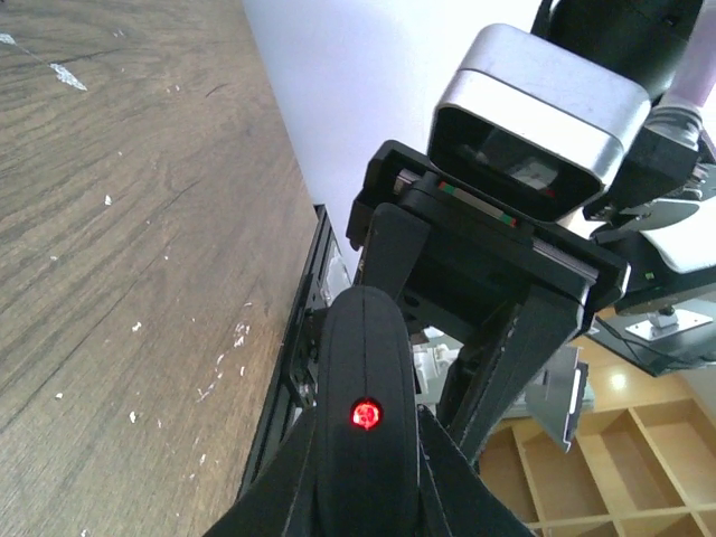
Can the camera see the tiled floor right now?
No
Estimate the distance from the camera to the lit red light. (Unit: centimeters) Digits only.
6.1
